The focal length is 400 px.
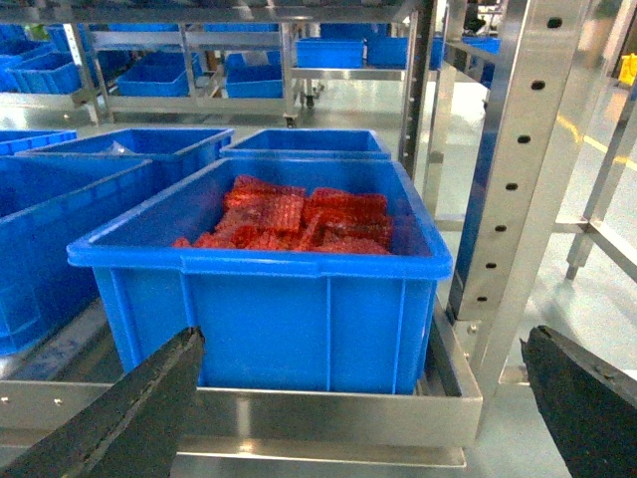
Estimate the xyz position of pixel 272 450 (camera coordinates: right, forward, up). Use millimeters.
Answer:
(-57, 428, -218)

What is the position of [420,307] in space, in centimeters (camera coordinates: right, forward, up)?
(8.6, 36.5, -5.5)

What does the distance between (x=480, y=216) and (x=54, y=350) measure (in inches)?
19.97

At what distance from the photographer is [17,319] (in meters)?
0.47

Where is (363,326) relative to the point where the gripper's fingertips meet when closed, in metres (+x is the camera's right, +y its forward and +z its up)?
(0.027, 0.275, -0.051)

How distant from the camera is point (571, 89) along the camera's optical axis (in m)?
0.40

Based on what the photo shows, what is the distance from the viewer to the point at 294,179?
792mm

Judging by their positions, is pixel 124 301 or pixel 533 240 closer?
pixel 124 301

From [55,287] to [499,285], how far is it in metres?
0.56

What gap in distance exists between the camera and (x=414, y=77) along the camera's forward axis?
961 millimetres

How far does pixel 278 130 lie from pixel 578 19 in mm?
984

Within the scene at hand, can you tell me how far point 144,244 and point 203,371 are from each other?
0.544 feet

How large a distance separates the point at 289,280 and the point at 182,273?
0.10 metres

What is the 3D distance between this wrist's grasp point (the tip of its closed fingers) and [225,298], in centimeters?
29.0

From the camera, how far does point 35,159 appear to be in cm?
81.5

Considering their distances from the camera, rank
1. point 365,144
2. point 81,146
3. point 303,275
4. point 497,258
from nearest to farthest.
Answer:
point 303,275
point 497,258
point 81,146
point 365,144

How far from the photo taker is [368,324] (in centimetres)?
37.4

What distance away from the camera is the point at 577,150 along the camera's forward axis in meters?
0.43

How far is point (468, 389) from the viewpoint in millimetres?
409

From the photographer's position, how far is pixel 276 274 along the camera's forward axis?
0.35 meters

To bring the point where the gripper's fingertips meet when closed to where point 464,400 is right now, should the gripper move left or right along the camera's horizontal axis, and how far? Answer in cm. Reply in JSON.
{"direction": "right", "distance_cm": 12.8}

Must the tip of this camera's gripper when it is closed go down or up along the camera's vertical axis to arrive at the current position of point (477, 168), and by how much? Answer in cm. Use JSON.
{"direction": "up", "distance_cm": 10.9}

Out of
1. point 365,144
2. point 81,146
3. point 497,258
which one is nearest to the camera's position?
point 497,258

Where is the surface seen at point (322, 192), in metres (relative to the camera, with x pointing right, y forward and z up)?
(-0.005, 0.712, 0.096)

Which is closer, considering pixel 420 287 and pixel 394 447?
pixel 420 287

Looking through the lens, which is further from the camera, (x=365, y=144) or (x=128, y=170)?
(x=365, y=144)

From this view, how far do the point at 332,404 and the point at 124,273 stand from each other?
0.24 meters
